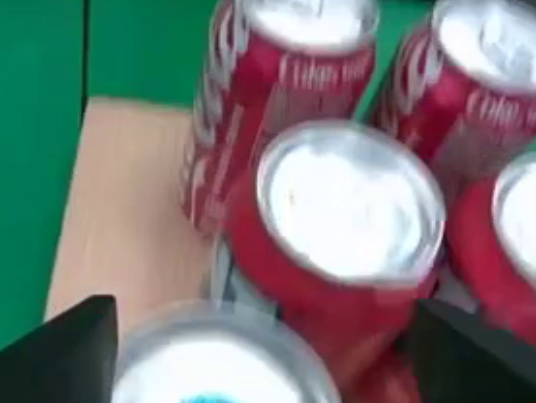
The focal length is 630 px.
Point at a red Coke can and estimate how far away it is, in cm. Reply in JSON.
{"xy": [293, 26], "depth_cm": 21.9}
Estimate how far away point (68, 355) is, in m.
0.081
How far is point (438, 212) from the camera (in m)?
0.176
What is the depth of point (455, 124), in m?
0.230
